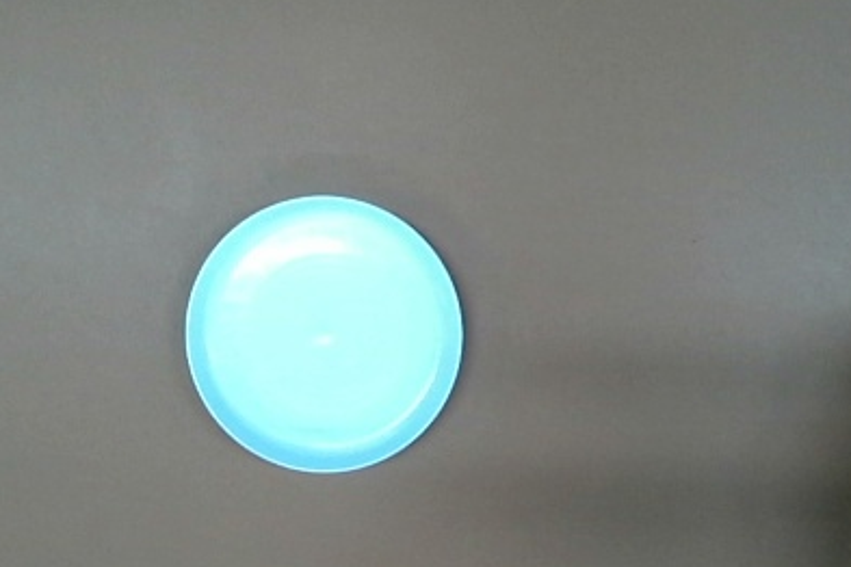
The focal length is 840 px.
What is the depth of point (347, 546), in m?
0.597
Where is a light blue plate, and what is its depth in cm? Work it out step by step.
Location: (323, 334)
Opposite edges: (185, 334), (464, 334)
Size in the image = 464 − 185 = 279 px
True size ≈ 18.9 cm
Depth = focal length × true size ÷ size in the image = 840 × 18.9 ÷ 279 = 56.9 cm
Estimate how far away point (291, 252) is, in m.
0.570
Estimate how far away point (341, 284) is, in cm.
57.3
